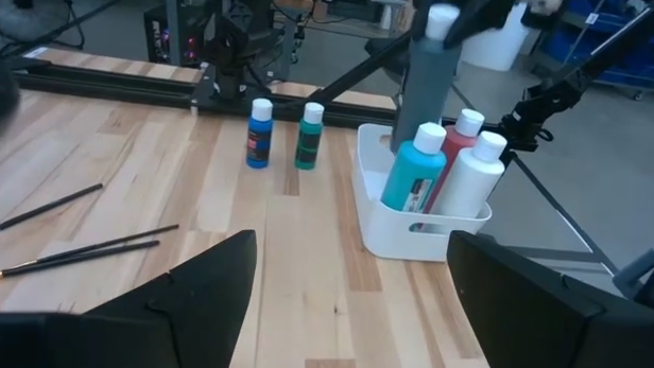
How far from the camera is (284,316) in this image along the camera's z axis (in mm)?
334

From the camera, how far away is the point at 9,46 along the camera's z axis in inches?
97.85

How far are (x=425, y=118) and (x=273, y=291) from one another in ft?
0.79

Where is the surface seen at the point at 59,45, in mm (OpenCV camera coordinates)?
(-2063, -1075, 2648)

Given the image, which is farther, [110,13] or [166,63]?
[110,13]

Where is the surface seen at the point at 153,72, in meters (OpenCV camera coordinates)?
(-0.358, -0.230, 0.708)

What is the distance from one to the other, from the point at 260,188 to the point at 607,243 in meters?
2.15

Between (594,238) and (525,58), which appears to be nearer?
(594,238)

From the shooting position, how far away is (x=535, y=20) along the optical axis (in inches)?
12.98

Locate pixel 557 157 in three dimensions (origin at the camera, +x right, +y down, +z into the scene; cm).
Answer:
(176.2, -20.2, 259.7)

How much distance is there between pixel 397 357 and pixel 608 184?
9.299 ft

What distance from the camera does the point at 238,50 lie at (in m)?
0.55

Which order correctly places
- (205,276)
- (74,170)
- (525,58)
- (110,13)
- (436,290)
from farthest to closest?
1. (525,58)
2. (110,13)
3. (74,170)
4. (436,290)
5. (205,276)

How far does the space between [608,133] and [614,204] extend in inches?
56.22

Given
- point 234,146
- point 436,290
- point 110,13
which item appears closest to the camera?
point 436,290

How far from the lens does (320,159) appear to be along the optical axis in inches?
22.31

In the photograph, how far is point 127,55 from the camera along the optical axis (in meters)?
2.71

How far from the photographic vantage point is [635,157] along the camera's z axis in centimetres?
285.6

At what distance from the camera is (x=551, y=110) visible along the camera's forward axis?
2.173ft

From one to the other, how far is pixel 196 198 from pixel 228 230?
0.231 feet

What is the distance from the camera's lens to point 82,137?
1.636ft

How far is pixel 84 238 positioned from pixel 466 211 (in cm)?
41.5

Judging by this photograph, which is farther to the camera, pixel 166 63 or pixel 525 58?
pixel 525 58
